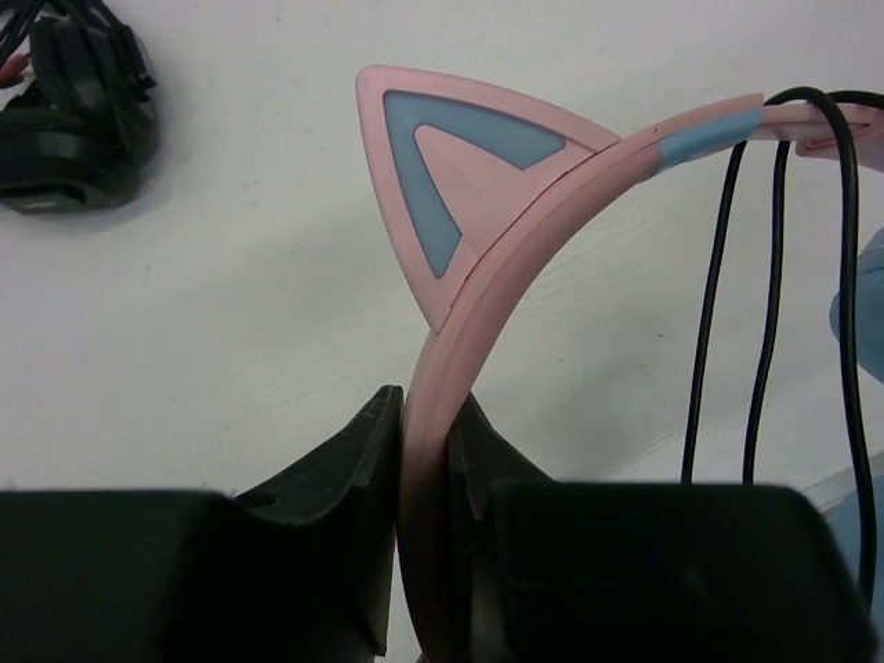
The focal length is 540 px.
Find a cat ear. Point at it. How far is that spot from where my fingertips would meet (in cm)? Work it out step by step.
Where the fingertips would meet: at (424, 398), depth ≈ 14.9 cm
Cat ear: at (462, 151), depth ≈ 10.6 cm
Forward = object depth - fingertip depth = 10.6 - 14.9 = -4.3 cm
Right of the fingertips ≈ 0.9 cm
Down from the fingertips ≈ -5.3 cm
Total distance = √(forward² + right² + down²) = √((-4.3)² + 0.9² + (-5.3)²) = 6.9 cm
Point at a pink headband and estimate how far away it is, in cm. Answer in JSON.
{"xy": [489, 173], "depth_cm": 10.7}
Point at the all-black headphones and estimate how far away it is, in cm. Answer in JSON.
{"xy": [78, 134], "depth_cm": 31.8}
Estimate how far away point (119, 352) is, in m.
0.366
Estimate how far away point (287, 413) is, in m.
0.360
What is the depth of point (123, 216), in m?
0.377
